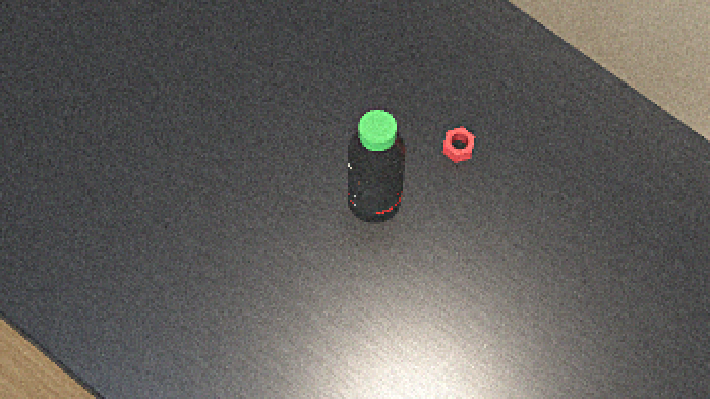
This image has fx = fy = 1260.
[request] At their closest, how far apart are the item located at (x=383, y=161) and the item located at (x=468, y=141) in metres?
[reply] about 0.054 meters
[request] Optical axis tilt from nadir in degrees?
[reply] about 27 deg
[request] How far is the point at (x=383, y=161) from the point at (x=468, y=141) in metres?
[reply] about 0.138 meters
